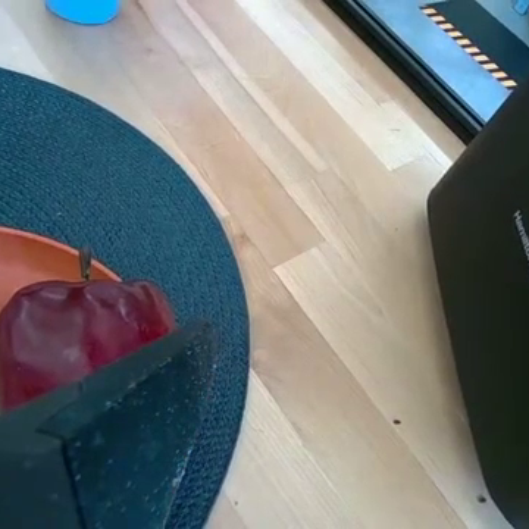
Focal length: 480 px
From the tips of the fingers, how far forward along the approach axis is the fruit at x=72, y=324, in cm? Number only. 5.5
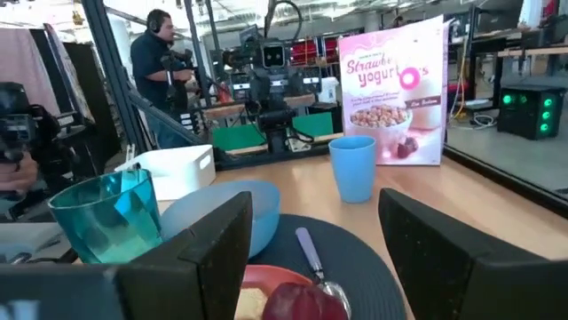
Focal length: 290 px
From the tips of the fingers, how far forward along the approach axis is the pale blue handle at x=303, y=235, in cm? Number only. 25.5
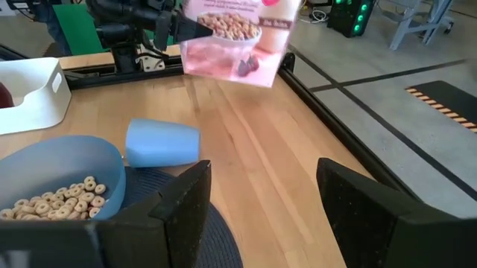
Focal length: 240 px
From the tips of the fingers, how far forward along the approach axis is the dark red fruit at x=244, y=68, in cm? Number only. 40.4
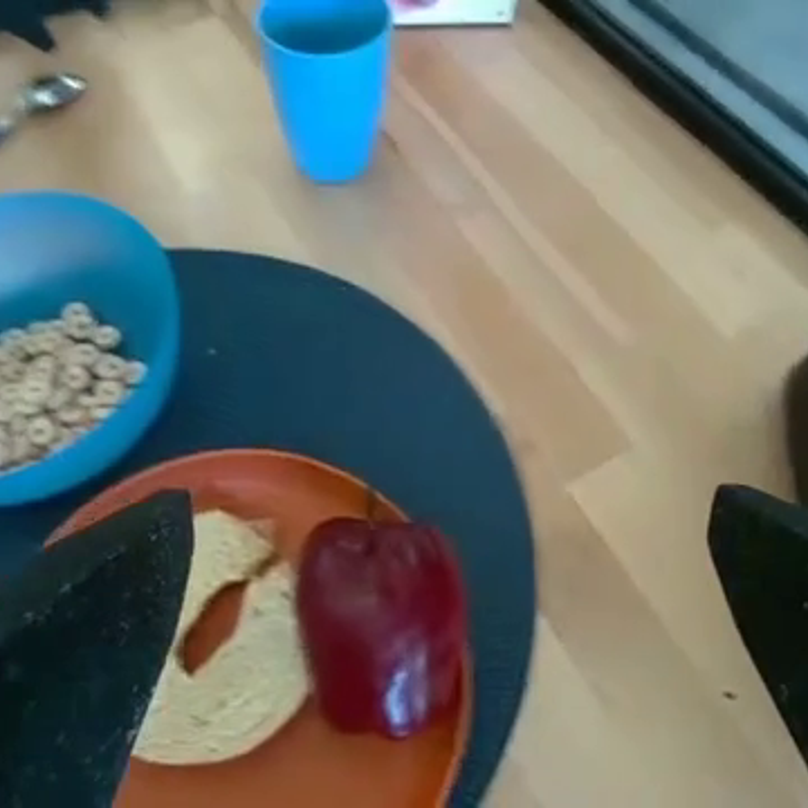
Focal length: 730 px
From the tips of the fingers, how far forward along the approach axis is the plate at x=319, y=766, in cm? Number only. 13.0
